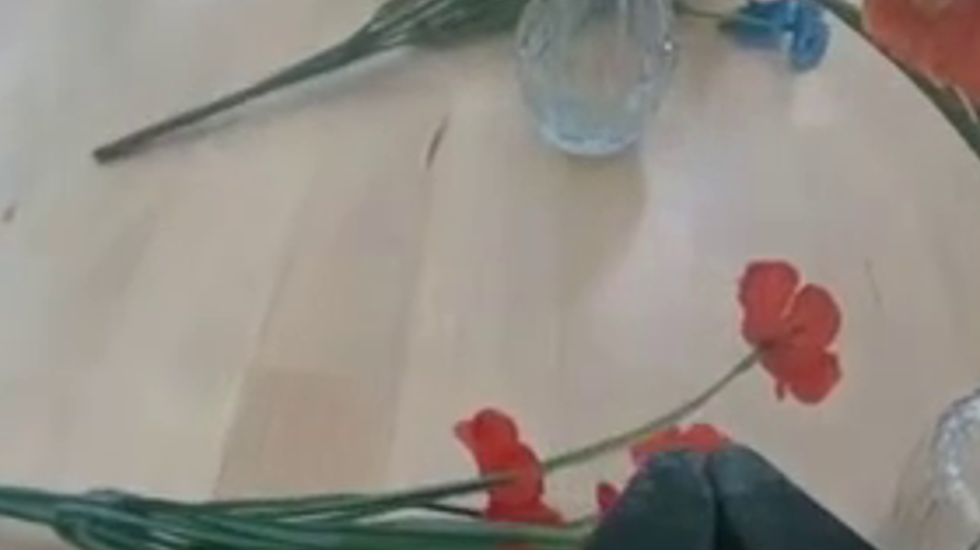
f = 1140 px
pick left or right: which way must the bloom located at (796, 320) move to be horizontally centred in the image?
(A) right (B) left
(B) left
Does the bloom measure under 40 millimetres across?
(A) Yes (B) No
(A) Yes
